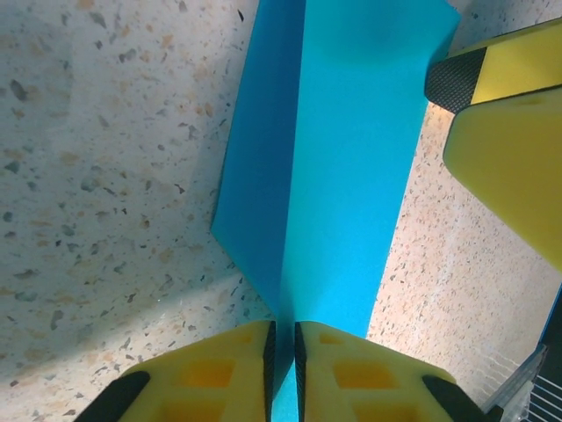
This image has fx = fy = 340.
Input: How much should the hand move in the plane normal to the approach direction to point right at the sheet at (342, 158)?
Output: 0.020 m right, 0.033 m up
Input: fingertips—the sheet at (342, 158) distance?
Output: about 0.064 m
